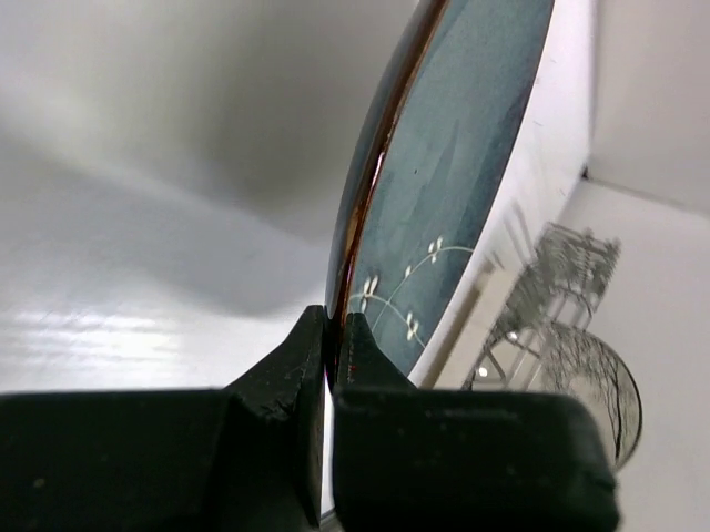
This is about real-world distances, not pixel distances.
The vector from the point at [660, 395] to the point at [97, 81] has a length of 104 centimetres.
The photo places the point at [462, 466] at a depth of 3 centimetres.
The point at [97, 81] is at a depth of 15 centimetres.
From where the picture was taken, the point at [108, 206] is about 17 centimetres away.
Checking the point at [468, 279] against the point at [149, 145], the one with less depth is the point at [149, 145].
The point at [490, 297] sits 59 centimetres from the camera.
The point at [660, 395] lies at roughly 85 centimetres from the camera.
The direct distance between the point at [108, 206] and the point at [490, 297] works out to 51 centimetres.
